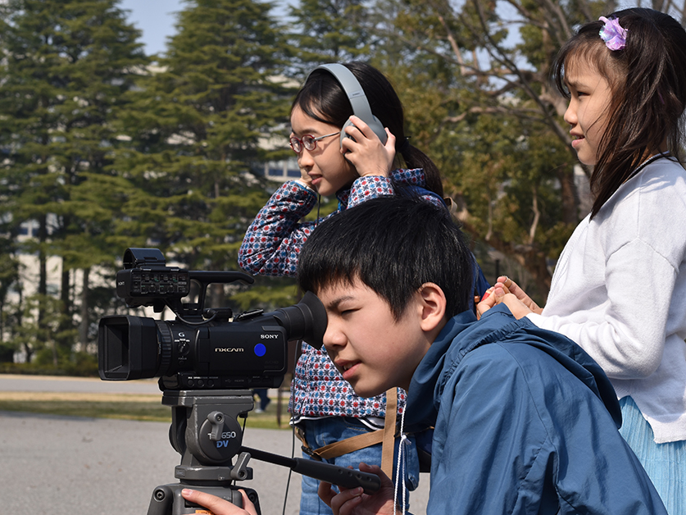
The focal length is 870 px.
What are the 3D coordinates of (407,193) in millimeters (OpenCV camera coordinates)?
(169, -168, 2268)

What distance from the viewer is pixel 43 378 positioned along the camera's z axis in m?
33.0

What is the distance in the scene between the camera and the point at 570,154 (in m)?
16.7

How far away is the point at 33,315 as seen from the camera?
39.6m

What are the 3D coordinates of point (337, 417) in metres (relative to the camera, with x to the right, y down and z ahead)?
(-0.01, 0.39, 2.10)

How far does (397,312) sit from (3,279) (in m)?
42.1

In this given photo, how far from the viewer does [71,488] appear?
270 inches

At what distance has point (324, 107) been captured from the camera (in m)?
2.41

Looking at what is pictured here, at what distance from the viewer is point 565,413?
1.22 meters

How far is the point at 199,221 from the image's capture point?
35595mm

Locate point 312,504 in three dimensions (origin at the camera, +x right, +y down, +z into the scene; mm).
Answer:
(-73, 596, 2102)

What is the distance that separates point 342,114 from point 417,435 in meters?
0.92

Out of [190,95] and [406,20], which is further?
[190,95]

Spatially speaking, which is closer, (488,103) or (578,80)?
(578,80)

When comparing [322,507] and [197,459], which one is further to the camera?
[322,507]

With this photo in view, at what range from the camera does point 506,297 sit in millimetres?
1886

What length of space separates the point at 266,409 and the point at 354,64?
52.4ft

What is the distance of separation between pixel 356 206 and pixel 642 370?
0.62 m

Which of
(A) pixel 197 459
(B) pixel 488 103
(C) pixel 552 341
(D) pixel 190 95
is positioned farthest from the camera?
(D) pixel 190 95

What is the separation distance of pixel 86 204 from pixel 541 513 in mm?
37694

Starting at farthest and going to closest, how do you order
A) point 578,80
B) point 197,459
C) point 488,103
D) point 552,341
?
point 488,103 > point 578,80 > point 197,459 > point 552,341

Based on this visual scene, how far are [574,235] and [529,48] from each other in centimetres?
1555

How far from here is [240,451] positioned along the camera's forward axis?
5.20 ft
